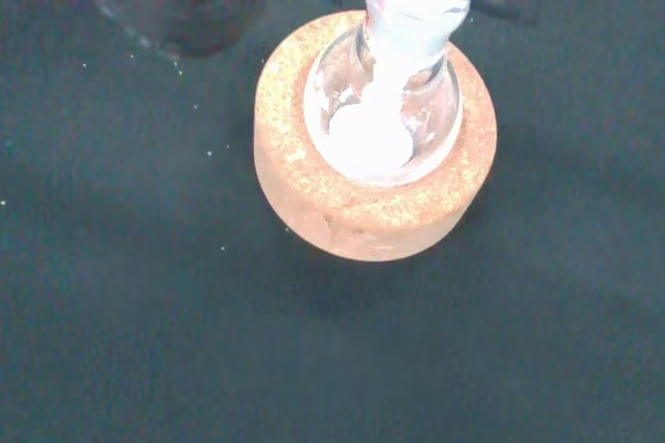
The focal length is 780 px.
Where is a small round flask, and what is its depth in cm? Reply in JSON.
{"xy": [382, 95], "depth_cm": 23.3}
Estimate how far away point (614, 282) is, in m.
0.287
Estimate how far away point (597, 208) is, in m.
0.295
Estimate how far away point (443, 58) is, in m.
0.230
